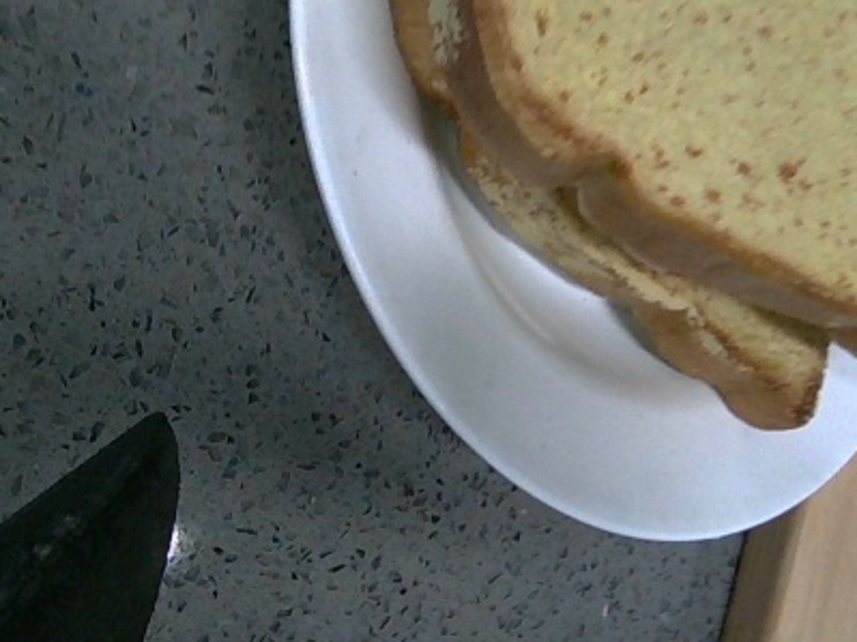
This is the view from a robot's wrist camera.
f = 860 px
the plate located at (527, 363) distance to camera (cm)	16.4
